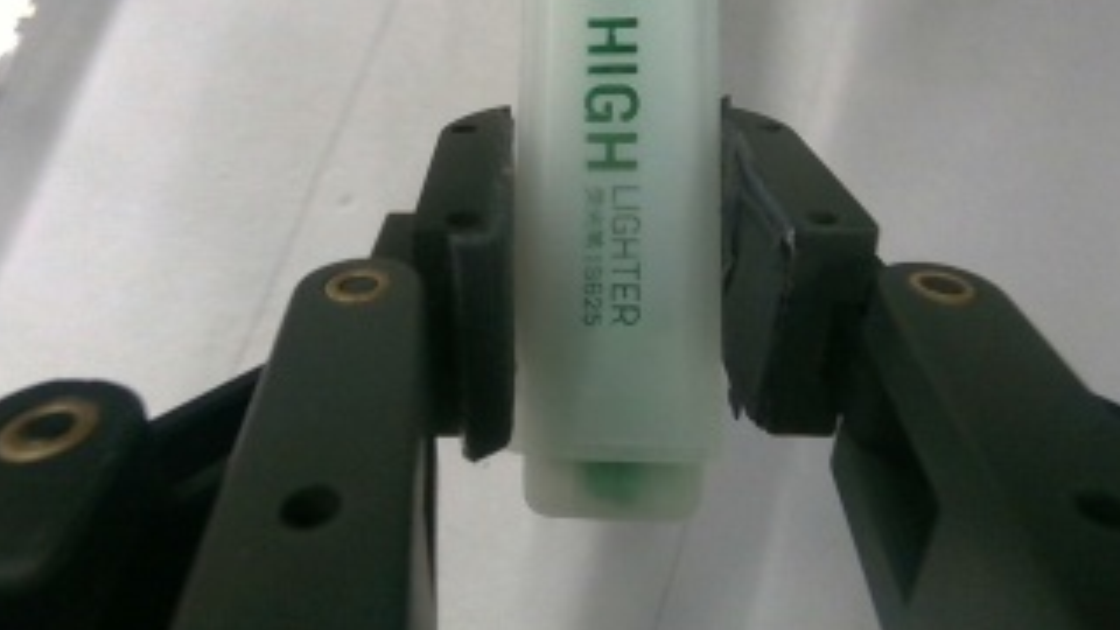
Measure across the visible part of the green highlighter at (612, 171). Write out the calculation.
True size ≈ 2.2 cm
Edge pixels: (514, 172), (717, 170)
Size in pixels = √((717 − 514)² + (172 − 170)²) = 203 px
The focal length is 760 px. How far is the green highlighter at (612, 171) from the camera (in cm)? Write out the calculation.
Depth = focal length × true size / size in pixels = 760 × 2.2 / 203 = 8.2 cm
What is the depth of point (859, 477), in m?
0.074
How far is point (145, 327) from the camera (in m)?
0.159
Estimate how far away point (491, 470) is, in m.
0.139
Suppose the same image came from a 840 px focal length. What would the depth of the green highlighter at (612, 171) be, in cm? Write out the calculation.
Depth = focal length × true size / size in pixels = 840 × 2.2 / 203 = 9.1 cm
